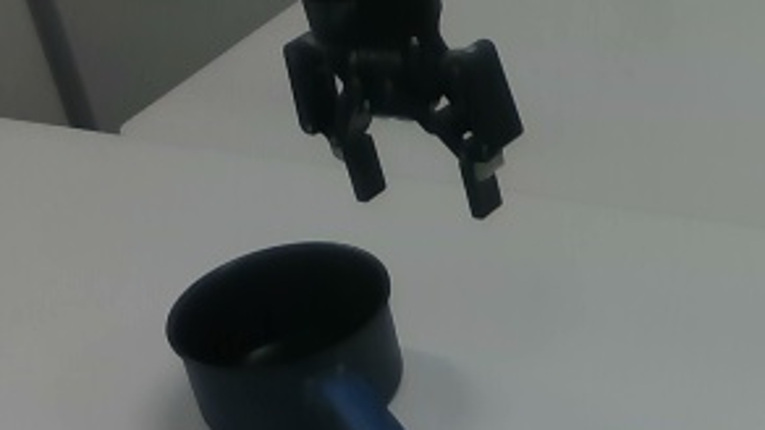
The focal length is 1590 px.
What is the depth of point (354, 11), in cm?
85.1
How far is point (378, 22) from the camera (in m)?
0.855
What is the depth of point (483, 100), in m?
0.867
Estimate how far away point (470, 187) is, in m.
0.905
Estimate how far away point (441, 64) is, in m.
0.876
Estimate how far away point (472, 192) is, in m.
0.906
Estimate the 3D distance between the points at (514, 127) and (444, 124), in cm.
3.9
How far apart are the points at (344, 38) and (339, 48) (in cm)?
0.8
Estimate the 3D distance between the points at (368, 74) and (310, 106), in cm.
6.0
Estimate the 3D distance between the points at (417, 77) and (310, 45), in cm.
8.7
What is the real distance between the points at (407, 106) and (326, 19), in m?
0.066
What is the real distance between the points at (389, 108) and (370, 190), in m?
0.077
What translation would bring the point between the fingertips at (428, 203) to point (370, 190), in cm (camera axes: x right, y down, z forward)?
-3.7, -0.9, 2.0
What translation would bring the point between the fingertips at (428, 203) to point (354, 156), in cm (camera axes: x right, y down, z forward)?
-4.5, -2.9, 0.5
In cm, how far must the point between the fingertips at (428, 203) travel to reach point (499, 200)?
5.7
